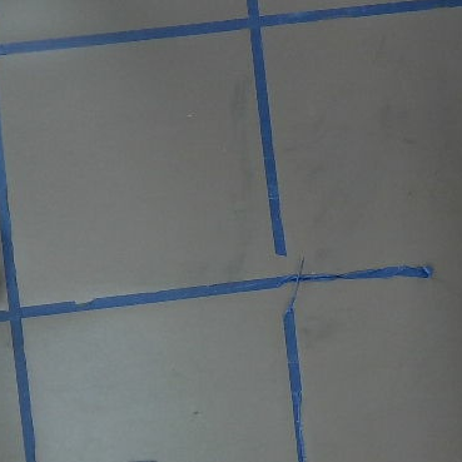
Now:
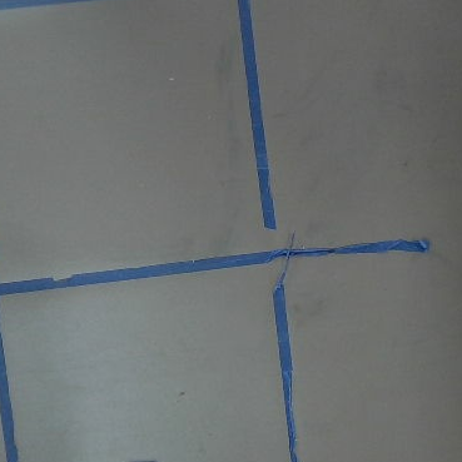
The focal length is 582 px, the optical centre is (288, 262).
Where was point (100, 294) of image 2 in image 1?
[119, 317]
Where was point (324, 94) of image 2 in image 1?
[332, 129]
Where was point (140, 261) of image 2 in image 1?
[158, 285]
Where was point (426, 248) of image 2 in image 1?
[429, 274]
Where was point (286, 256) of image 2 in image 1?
[295, 281]
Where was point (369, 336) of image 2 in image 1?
[376, 358]
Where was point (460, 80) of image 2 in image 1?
[460, 116]
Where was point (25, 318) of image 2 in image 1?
[48, 340]
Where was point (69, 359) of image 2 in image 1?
[89, 379]
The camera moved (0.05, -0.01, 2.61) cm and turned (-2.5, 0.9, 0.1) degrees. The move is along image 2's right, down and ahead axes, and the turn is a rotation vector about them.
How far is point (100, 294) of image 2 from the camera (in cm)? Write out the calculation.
In image 1: (119, 317)
Lens distortion: small
Without the rotation = (119, 317) rotated by (2.5, -0.9, -0.1) degrees = (110, 292)
Disparity in x = 110 − 100 = 10 px
Pixels from centre = 110 − 288 = -178 px
Depth = (focal length × move right − pixels from centre × move ahead) / disparity = (582 × 0.05 − (-178) × 2.61) / 10 = (29.1 − (-464.58)) / 10 = 493.68 / 10 = 49.4 cm
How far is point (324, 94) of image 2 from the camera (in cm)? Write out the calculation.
In image 1: (332, 129)
Lens distortion: small
Without the rotation = (332, 129) rotated by (2.5, -0.9, -0.1) degrees = (323, 102)
Disparity in y = 102 − 94 = 8 px, too small to triangulate
Estimated depth ≈ 50.2 cm
